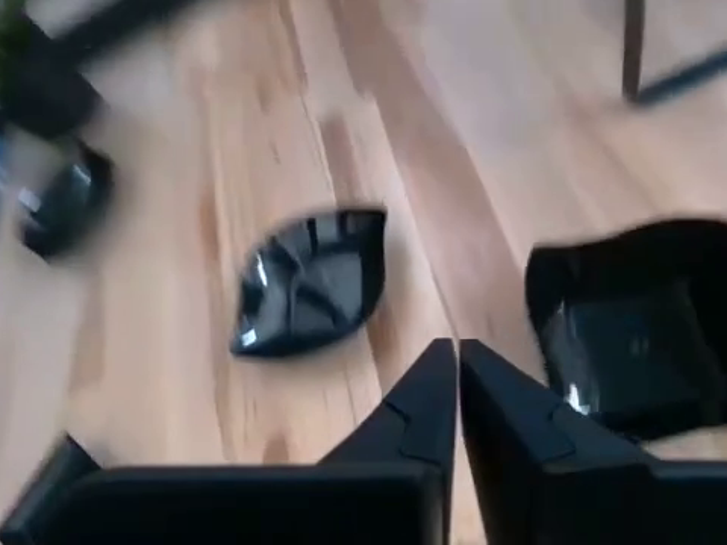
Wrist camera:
Point (211, 170) is at a depth of 38 cm.
Checking point (567, 311) against point (520, 50), the farther from the camera turns out to be point (520, 50).
By my estimate, point (555, 427) is 6 cm from the camera.
The actual distance between point (211, 170) and point (520, 50) is close to 23 cm.
Looking through the camera, point (347, 126) is about 34 cm away.
Weighing point (577, 427) against point (352, 88) for camera distance, the nearer is point (577, 427).
